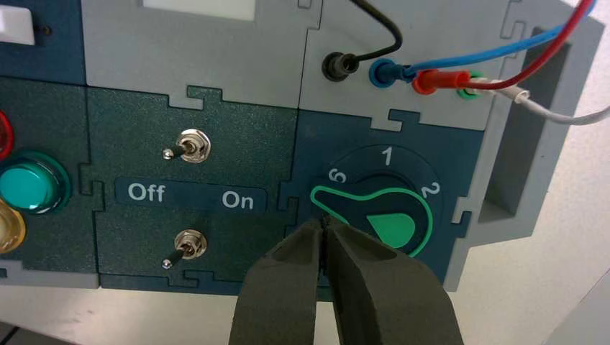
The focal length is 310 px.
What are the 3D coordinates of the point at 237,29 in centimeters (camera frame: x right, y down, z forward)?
(-3.0, -6.6, 13.8)

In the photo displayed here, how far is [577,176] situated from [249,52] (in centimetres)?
30.4

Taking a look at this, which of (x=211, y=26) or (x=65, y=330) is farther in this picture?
(x=65, y=330)

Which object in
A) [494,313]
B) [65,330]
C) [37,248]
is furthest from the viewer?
[494,313]

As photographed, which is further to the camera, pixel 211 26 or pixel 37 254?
pixel 37 254

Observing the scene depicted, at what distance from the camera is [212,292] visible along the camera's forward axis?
17.3cm

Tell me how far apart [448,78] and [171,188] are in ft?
0.452

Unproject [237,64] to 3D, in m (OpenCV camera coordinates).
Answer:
(-0.030, -0.051, 0.142)

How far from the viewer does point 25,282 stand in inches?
6.41

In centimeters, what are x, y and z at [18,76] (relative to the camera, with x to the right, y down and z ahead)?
(-12.7, -4.3, 13.6)

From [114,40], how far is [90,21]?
0.038 ft

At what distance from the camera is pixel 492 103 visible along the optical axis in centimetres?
15.5

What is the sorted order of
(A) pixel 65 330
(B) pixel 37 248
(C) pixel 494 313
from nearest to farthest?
(B) pixel 37 248
(A) pixel 65 330
(C) pixel 494 313

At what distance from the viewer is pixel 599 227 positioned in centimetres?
28.6

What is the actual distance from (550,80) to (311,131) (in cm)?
12.8

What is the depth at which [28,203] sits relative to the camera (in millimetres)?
142

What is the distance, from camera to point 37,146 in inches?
5.67

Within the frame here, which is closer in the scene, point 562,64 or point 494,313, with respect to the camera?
point 562,64

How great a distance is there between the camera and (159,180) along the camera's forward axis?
15.3cm

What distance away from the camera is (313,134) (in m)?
0.153

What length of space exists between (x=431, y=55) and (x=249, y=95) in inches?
3.52

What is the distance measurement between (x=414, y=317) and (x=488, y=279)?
291 mm

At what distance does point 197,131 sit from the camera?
0.483 ft
